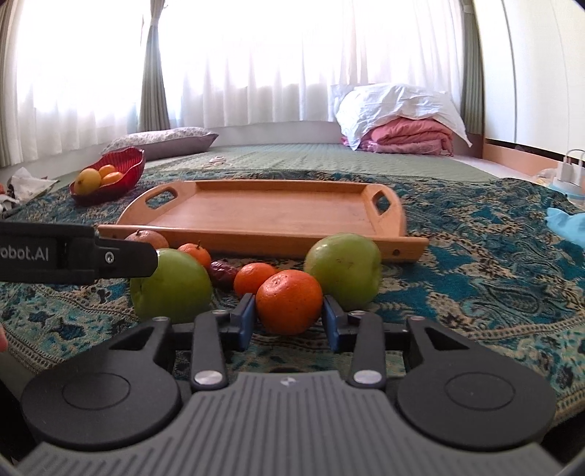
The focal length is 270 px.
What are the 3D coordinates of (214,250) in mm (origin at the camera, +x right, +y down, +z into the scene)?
(-77, 17, 273)

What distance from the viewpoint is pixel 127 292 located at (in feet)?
0.668

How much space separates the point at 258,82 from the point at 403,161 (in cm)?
114.8

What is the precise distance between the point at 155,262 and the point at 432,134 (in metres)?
1.474

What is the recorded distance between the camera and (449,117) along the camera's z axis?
121.9 cm

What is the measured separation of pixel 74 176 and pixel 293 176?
41.61 inches

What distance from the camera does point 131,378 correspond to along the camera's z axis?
5.1 centimetres

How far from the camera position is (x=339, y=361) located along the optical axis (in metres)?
0.143

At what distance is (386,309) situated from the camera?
18.6 centimetres

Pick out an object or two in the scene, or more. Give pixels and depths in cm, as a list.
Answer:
- wooden tray (271, 212): 37.6 cm
- mandarin (289, 300): 12.0 cm
- patterned rug (475, 264): 22.7 cm

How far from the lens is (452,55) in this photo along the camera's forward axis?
1319 millimetres

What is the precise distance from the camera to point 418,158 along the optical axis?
113.2 centimetres

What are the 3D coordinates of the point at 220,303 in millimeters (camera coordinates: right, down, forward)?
(-53, 53, 199)

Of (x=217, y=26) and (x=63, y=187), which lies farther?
(x=217, y=26)

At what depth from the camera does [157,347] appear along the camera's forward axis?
0.067 metres

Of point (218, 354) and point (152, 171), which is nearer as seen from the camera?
point (218, 354)

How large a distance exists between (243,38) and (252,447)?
1997mm

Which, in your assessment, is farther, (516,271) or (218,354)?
(516,271)
